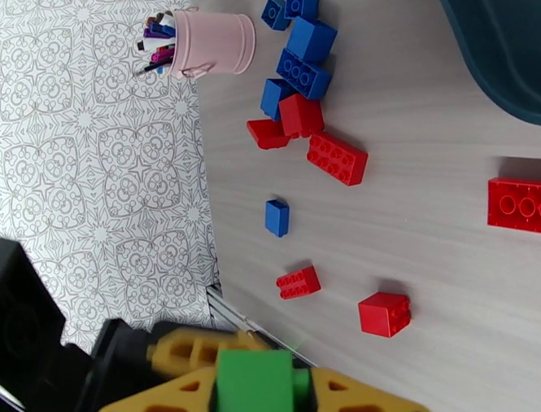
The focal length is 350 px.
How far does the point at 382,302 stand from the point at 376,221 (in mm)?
77

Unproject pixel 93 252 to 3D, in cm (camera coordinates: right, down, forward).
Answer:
(-35.3, 9.0, 61.7)

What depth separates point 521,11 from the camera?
15.1 cm

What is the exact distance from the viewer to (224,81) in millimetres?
518

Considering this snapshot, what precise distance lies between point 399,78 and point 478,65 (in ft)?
0.392

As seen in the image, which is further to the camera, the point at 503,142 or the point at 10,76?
the point at 10,76

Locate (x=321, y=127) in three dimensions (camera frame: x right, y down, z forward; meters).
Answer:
(0.054, -0.083, 0.354)

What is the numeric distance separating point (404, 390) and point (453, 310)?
0.123 m

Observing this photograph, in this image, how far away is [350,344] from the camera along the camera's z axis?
37.9cm

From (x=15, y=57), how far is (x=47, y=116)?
15.3 cm

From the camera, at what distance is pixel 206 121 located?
59.9 cm

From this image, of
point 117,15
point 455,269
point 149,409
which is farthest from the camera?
point 117,15

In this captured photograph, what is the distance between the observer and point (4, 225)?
0.507 meters

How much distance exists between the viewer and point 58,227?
572 millimetres

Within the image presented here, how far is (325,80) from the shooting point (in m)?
0.327

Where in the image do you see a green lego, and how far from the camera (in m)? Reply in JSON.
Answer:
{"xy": [253, 379], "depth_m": 0.075}

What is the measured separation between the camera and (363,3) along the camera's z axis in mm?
272

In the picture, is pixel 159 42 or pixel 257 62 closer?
pixel 159 42
